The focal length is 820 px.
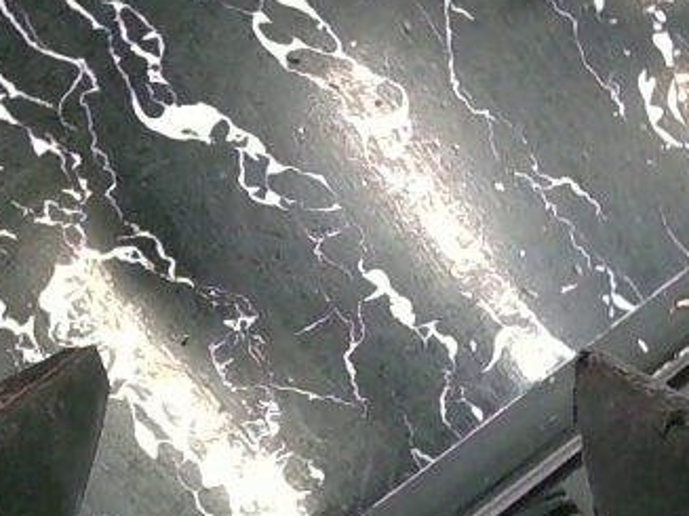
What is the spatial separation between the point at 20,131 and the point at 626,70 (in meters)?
0.246

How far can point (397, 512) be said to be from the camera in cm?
35.8

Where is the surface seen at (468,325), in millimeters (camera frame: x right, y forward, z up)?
(53, 348, -29)

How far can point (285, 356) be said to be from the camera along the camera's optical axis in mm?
335

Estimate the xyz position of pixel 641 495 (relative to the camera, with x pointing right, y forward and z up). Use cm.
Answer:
(4.2, 11.6, -3.4)

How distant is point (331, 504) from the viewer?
0.346 metres

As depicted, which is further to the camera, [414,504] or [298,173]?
[414,504]

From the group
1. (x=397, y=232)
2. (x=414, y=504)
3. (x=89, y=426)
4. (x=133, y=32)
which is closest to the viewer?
(x=89, y=426)

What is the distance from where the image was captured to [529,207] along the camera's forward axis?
346 millimetres

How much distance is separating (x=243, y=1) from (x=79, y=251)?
0.115m

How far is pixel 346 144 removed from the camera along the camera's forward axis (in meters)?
0.329

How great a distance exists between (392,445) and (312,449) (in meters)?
0.034

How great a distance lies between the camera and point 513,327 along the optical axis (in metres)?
0.351

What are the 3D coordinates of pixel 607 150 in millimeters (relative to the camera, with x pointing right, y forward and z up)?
(112, 350, 46)

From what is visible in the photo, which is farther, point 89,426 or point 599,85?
point 599,85

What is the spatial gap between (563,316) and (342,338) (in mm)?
97

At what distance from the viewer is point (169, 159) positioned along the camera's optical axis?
1.042 feet

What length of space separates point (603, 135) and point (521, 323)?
3.42 inches

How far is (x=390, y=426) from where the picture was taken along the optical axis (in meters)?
0.347

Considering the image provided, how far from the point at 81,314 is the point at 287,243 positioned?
0.279ft

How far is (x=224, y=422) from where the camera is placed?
0.334 metres

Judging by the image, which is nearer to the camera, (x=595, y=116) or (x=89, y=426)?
(x=89, y=426)

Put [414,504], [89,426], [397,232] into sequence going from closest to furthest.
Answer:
[89,426]
[397,232]
[414,504]
